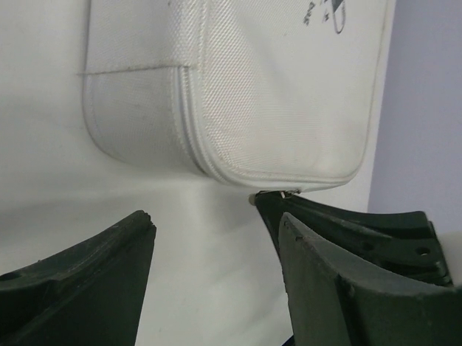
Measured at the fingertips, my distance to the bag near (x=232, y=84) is 6.5 centimeters.
